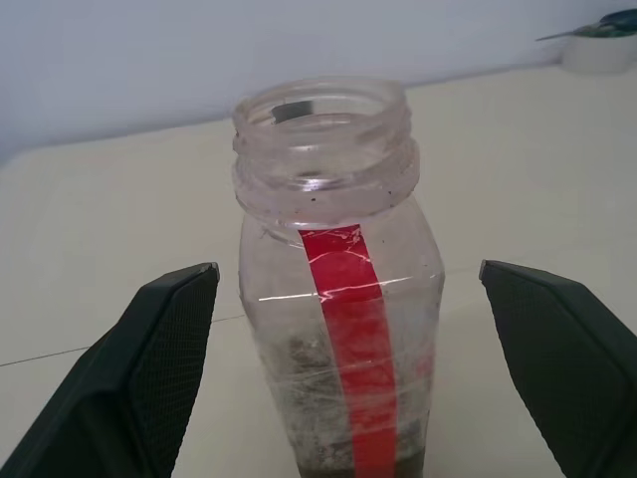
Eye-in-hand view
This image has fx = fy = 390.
the spot at pixel column 517, row 313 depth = 8.5 cm
the spot at pixel column 539, row 295 distance from the spot at pixel column 23, row 376 = 28.2 cm
the spot at pixel column 23, row 376 depth estimate = 23.5 cm
camera-to-spot at pixel column 539, row 295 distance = 7.7 cm
the spot at pixel column 511, row 357 observed depth = 8.7 cm
